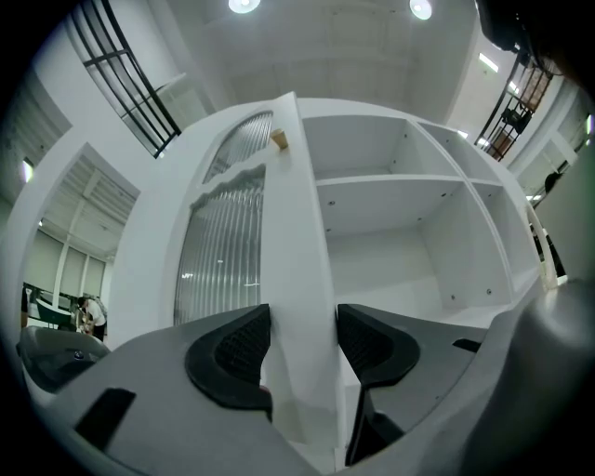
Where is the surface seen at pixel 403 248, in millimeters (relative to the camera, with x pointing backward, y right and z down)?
(-403, 340, 36)

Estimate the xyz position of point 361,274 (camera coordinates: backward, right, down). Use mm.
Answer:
(-392, 180, 110)

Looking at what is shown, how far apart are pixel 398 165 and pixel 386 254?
0.38m

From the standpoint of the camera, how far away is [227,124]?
1.06 m

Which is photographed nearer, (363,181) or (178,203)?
(363,181)

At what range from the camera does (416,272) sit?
0.37m

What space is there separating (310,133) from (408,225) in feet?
1.51

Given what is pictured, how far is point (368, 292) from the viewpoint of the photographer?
369 millimetres

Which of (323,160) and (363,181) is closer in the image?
(363,181)

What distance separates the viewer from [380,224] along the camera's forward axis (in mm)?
396

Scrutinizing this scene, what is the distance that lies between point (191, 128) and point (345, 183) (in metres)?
2.31

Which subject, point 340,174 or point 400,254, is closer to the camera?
point 400,254

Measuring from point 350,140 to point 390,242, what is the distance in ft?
1.27

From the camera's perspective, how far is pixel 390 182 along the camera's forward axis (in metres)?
0.24

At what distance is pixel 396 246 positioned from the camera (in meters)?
0.41

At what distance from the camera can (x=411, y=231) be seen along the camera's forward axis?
42.2 centimetres

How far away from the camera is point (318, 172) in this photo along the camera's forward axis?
56.0 centimetres

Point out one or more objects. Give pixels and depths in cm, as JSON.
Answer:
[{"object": "small wooden knob", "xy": [278, 139], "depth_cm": 13.4}]
